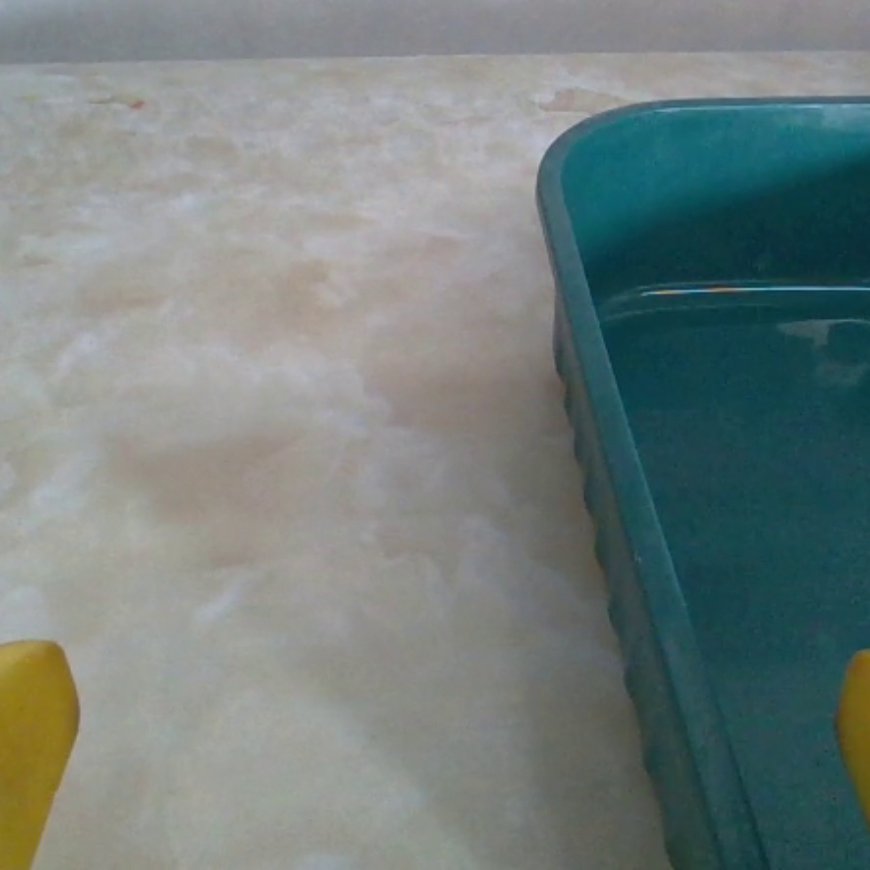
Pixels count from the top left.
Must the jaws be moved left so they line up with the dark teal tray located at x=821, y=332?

Nope.

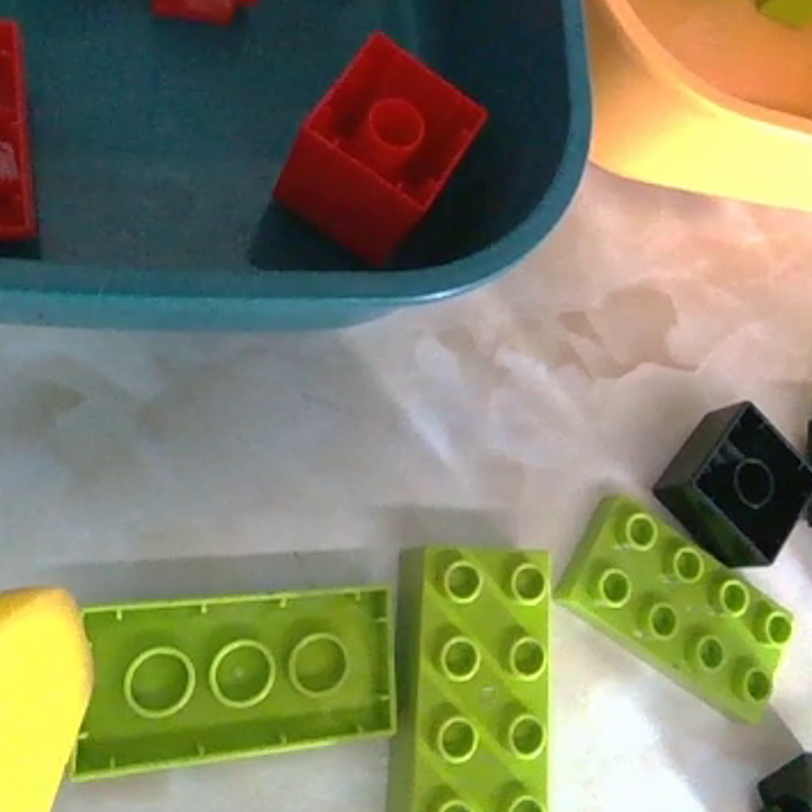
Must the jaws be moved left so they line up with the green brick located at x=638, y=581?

Nope.

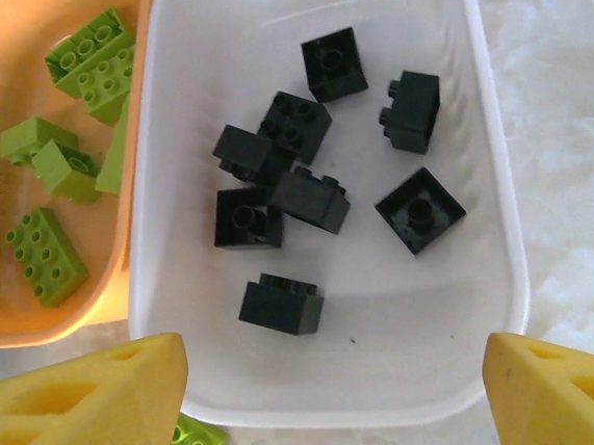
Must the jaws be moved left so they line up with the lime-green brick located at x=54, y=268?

Yep.

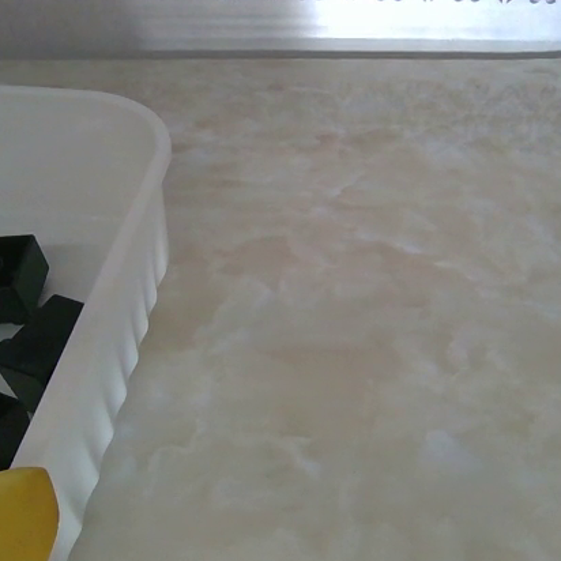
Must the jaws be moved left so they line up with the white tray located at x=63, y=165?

Yep.

